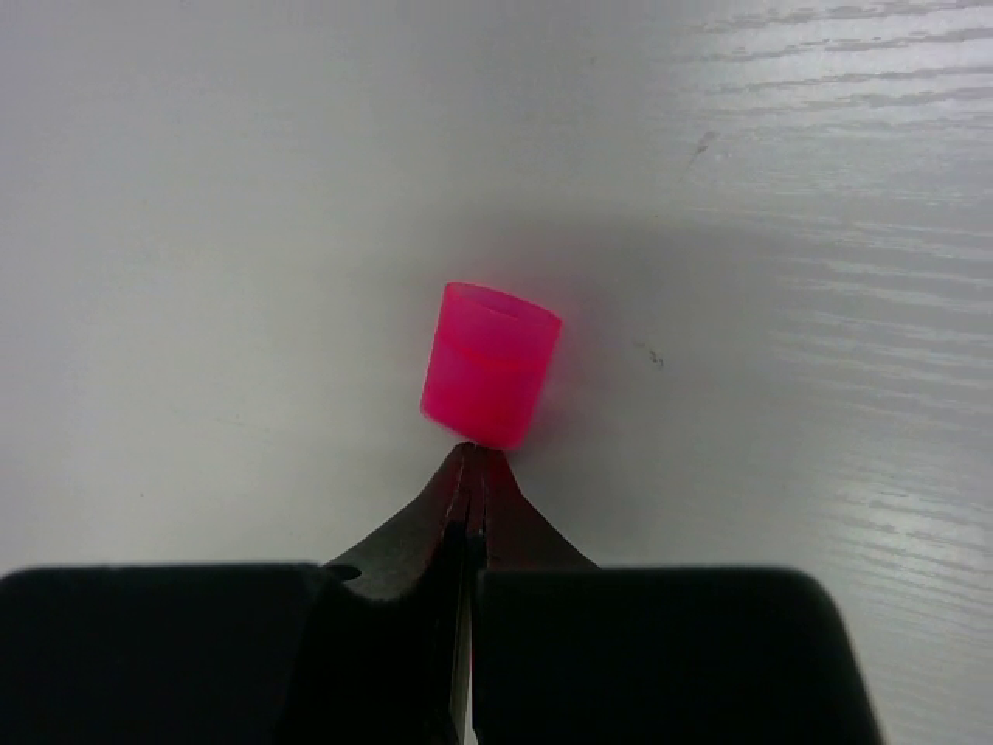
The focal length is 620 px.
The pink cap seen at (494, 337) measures 2.5 centimetres across.
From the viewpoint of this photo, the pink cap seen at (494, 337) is 12.7 centimetres away.
